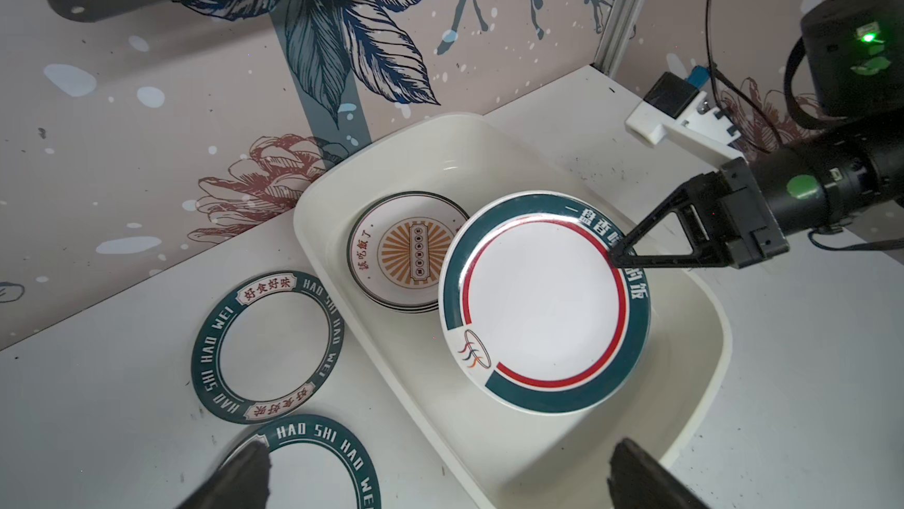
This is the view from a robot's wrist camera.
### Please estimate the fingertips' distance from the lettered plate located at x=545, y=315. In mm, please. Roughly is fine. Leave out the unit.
239

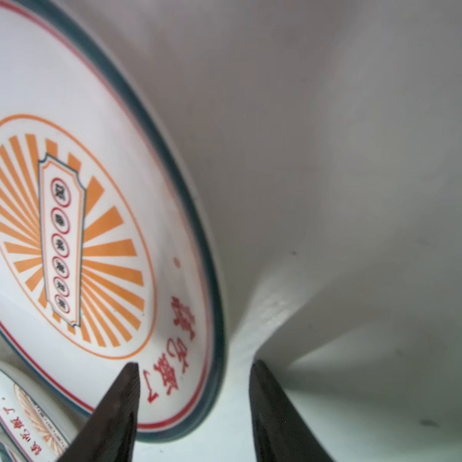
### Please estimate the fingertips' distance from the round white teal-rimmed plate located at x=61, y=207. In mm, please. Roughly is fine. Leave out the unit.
82

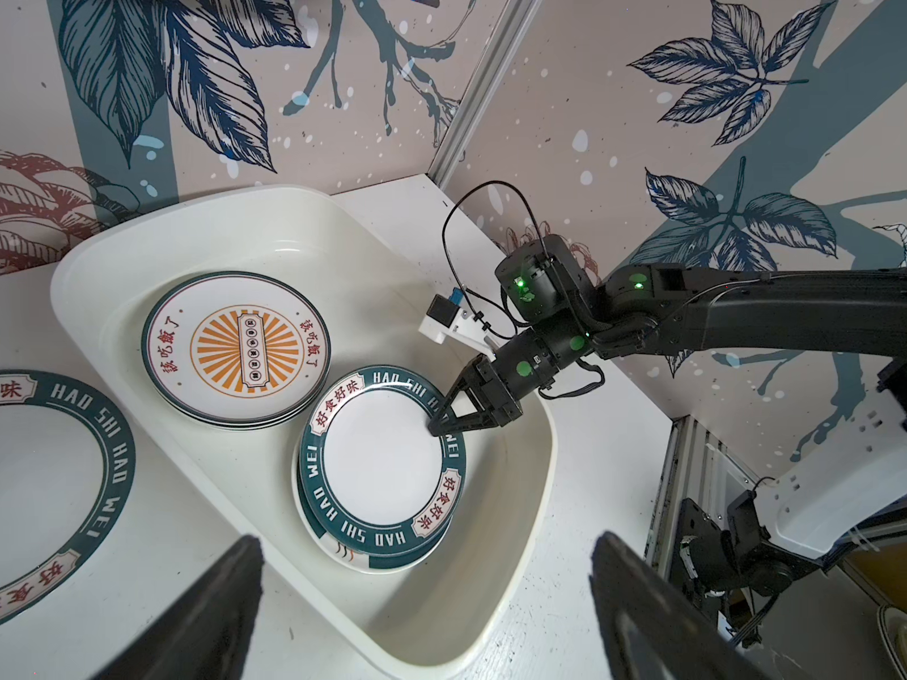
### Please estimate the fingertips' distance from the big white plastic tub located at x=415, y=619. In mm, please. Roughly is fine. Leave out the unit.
326

